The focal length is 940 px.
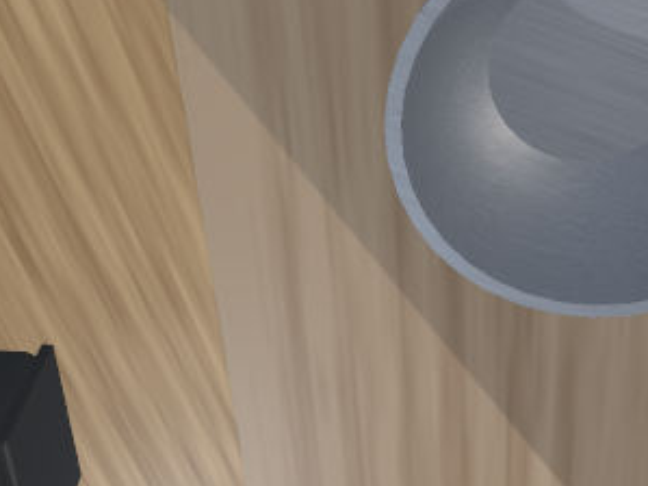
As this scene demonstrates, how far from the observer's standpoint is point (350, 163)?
21.2cm

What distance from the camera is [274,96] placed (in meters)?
0.205

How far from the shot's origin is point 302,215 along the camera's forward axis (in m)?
0.221

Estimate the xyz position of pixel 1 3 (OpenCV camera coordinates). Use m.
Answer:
(-0.069, -0.051, 0.201)

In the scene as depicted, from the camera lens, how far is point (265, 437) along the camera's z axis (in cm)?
25.9

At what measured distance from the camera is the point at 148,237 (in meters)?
0.230

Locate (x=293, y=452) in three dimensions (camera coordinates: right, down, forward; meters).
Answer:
(-0.008, 0.057, 0.261)

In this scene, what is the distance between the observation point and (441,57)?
7.13 inches

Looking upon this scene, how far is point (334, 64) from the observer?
199 millimetres

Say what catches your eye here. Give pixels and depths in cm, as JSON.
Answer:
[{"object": "bowl", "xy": [623, 103], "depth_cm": 19.3}]

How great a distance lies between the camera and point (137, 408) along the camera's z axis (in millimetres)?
260
